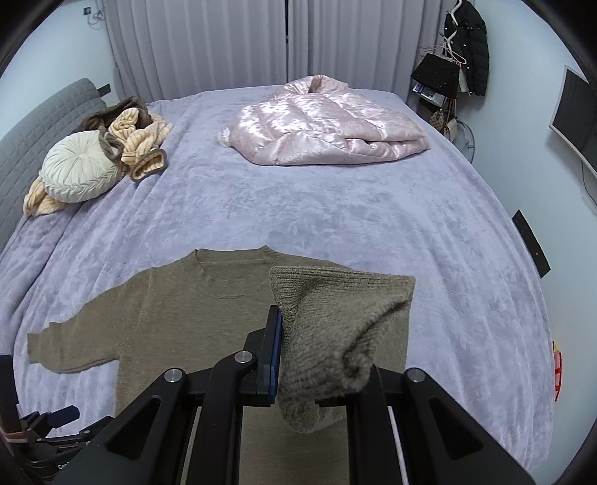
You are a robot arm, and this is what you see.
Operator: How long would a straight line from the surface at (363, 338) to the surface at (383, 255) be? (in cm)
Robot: About 34.6 cm.
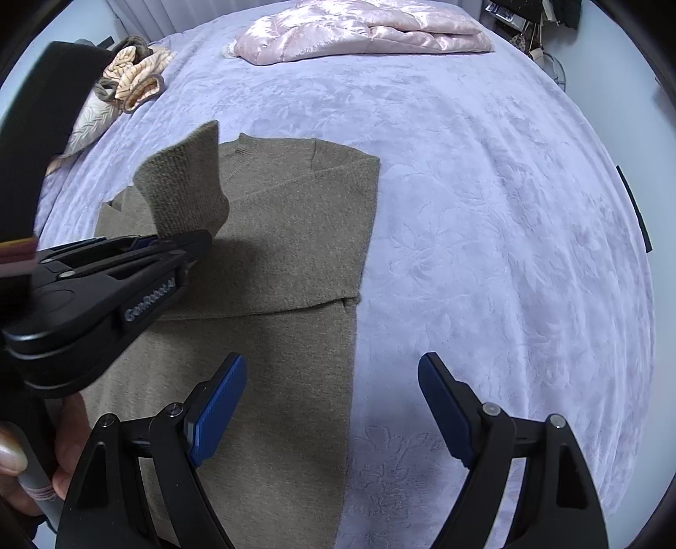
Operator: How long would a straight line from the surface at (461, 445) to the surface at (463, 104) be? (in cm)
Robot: About 42.6 cm.
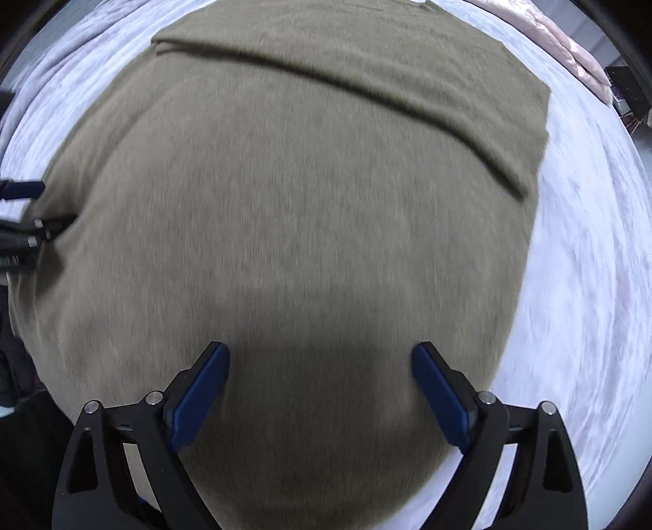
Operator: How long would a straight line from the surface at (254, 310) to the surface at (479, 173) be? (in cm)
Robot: About 17.2 cm.
